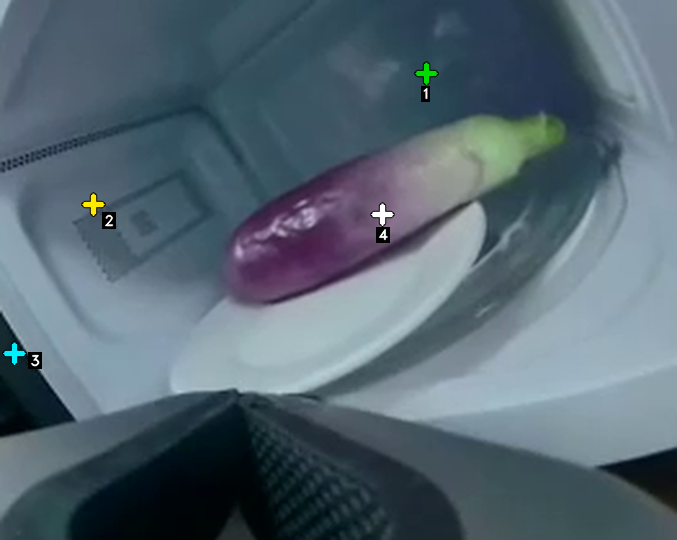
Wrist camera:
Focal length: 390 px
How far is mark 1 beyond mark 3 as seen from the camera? 104 mm.
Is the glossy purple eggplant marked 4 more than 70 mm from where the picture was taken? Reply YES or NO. YES
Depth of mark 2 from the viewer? Looks like 240 mm.
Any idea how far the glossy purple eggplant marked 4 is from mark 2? Somewhere around 212 mm.
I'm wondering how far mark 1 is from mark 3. Around 332 mm, point to point.
